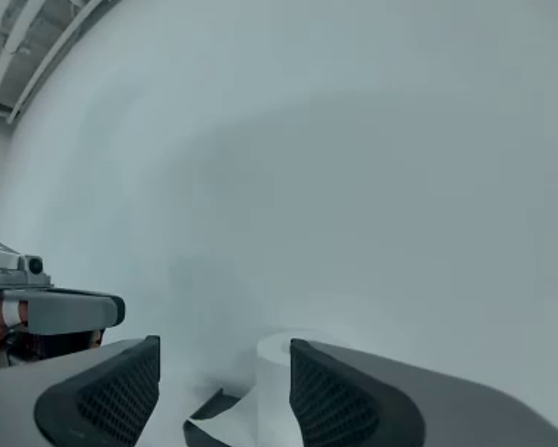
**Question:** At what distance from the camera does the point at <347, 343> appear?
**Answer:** Relative to the camera, the point at <347, 343> sits at a depth of 24.0 cm.

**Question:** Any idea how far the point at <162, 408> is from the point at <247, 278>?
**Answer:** A string stretched from the point at <162, 408> to the point at <247, 278> would measure 28.6 cm.

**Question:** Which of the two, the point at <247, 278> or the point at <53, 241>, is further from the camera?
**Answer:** When the point at <247, 278> and the point at <53, 241> are compared by camera distance, the farther is the point at <53, 241>.

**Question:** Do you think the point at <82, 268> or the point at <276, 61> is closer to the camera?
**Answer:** Comparing the point at <82, 268> and the point at <276, 61>, the smaller distance from the camera belongs to the point at <276, 61>.

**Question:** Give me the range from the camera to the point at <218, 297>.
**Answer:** By my estimate, the point at <218, 297> is 28.5 cm from the camera.

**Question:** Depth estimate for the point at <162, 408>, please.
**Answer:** The distance from the camera to the point at <162, 408> is 27.3 cm.

